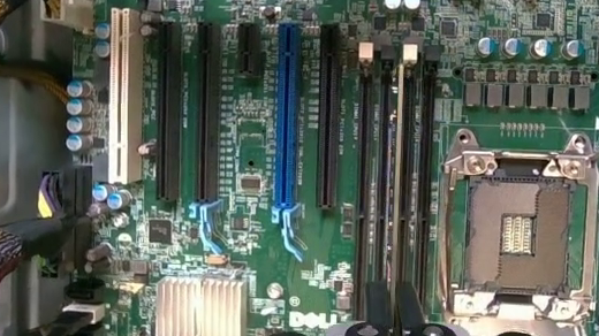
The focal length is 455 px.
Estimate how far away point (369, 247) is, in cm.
22.8
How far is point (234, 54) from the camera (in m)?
0.231
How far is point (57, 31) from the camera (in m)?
0.230
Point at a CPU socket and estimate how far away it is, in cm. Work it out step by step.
Location: (518, 232)
Endpoints: (437, 232), (596, 241)
Size in the image = sqrt((596 - 437)^2 + (241 - 232)^2) = 159 px
Real size: about 7.9 cm
Distance = focal length * real size / size in the image = 455 * 7.9 / 159 = 22.6 cm
